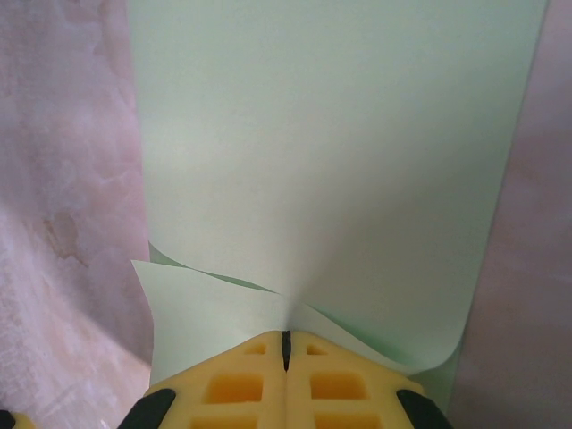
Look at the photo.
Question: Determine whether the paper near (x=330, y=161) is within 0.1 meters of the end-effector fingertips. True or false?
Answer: True

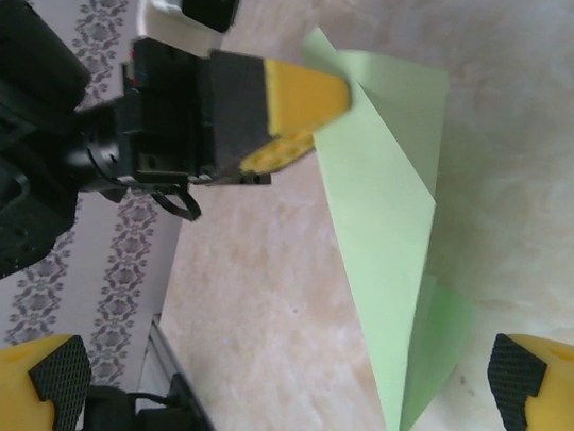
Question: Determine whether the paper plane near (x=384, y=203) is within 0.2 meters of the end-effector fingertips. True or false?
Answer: True

